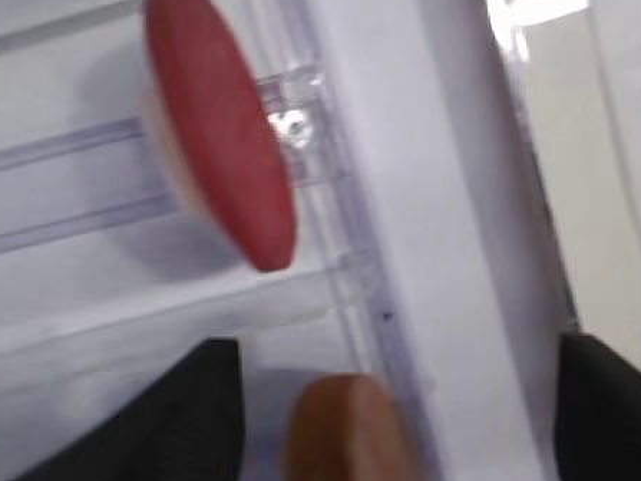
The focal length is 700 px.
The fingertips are 5.1 in off the table.
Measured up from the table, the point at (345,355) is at 0.0 in.
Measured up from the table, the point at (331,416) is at 2.8 in.
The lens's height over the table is 9.6 in.
